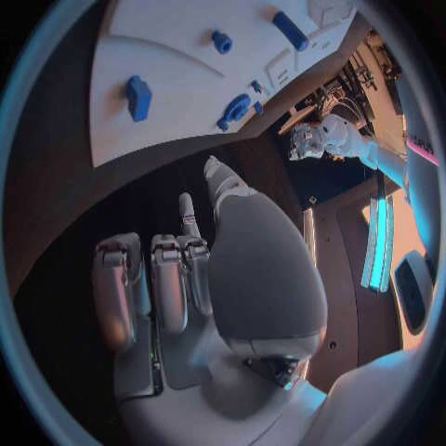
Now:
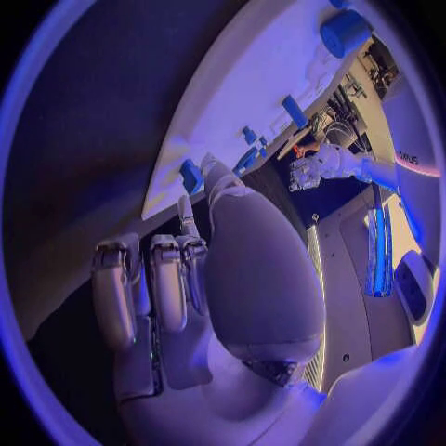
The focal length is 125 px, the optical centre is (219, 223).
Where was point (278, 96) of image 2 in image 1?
[265, 3]
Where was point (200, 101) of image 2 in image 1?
out of view
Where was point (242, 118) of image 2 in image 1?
[207, 15]
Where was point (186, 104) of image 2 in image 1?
out of view
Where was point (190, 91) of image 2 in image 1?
out of view
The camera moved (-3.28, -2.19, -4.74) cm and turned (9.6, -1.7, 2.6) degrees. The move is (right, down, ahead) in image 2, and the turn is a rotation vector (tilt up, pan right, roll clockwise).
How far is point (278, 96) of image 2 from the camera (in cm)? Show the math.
Same point in image 1: (265, 3)
Lens distortion: too large to triangulate
Depth: about 10.0 cm
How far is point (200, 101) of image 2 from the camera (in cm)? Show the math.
Same point in image 1: out of view, so can't triangulate
Depth: about 6.3 cm
